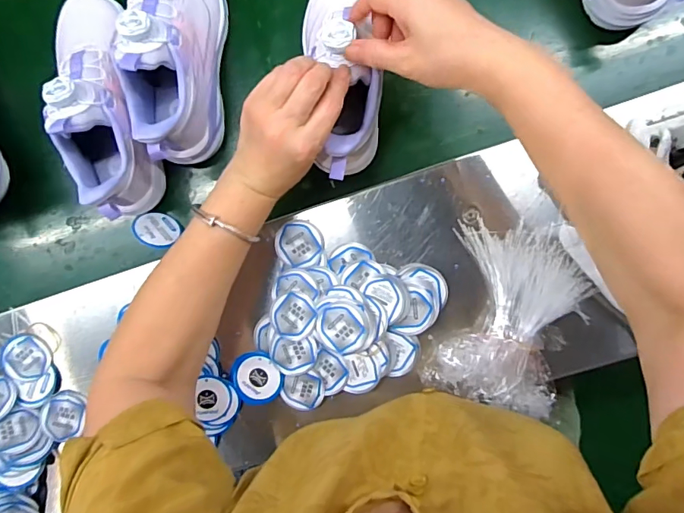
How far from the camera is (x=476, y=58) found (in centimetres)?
30.4

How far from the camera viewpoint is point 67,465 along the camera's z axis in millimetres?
297

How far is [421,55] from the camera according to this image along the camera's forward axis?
1.052 feet

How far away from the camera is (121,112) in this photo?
0.40 meters

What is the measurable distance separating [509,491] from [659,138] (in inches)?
13.52

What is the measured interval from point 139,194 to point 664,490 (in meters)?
0.45

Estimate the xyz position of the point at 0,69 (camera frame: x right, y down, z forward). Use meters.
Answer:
(-0.402, -0.220, 0.530)

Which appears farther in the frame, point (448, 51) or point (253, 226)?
point (253, 226)

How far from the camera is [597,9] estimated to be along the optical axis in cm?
43.9

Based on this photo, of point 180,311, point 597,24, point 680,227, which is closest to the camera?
point 680,227

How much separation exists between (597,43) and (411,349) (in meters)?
0.36

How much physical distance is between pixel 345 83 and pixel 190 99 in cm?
14.9

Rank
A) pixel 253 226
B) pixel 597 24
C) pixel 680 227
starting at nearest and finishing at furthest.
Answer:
1. pixel 680 227
2. pixel 253 226
3. pixel 597 24

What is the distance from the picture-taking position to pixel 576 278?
42.4cm

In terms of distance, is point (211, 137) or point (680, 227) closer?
point (680, 227)

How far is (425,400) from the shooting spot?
40.1cm

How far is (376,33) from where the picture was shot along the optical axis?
15.11 inches

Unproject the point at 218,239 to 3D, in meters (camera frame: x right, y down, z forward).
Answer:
(-0.104, -0.014, 0.378)

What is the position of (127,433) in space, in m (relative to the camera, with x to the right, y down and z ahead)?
(-0.148, 0.122, 0.308)

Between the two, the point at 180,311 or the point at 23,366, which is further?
the point at 23,366

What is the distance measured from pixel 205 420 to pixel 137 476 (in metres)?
0.17

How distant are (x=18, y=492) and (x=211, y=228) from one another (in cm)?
35.4

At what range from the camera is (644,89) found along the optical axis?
446 millimetres
